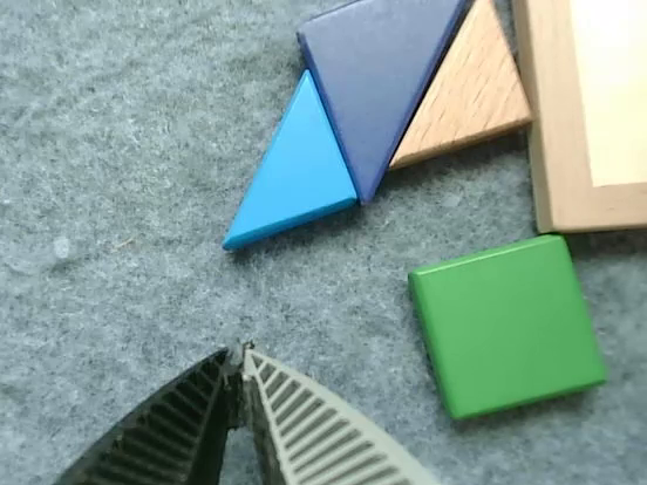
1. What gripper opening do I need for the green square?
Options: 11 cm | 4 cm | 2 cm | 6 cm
4 cm
